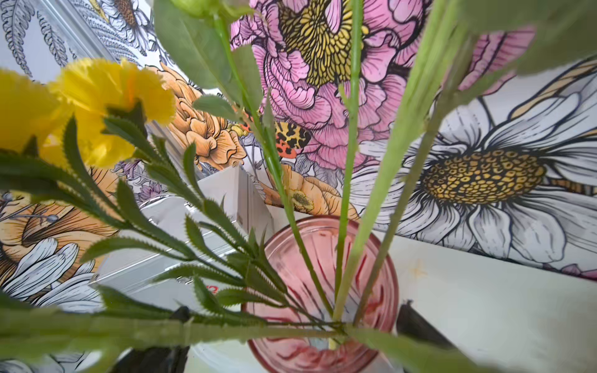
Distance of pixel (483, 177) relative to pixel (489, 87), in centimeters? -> 10.1 cm
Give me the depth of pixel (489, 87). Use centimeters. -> 17.5 cm
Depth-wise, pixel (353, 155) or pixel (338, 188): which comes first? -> pixel (353, 155)
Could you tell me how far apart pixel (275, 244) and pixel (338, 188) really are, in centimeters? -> 22.9 cm
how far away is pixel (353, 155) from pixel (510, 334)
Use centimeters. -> 26.4 cm
